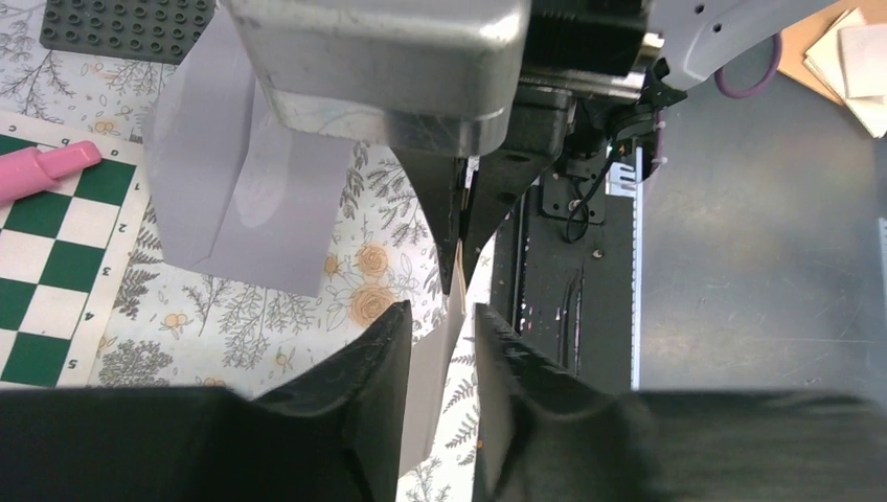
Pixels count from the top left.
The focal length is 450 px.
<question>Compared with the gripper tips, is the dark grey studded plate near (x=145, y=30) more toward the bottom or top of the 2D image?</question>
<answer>Top.</answer>
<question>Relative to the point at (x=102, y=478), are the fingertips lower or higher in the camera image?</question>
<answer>Higher.</answer>
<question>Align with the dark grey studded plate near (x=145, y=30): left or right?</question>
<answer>Left.</answer>
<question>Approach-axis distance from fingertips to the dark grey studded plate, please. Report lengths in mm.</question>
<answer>326 mm.</answer>
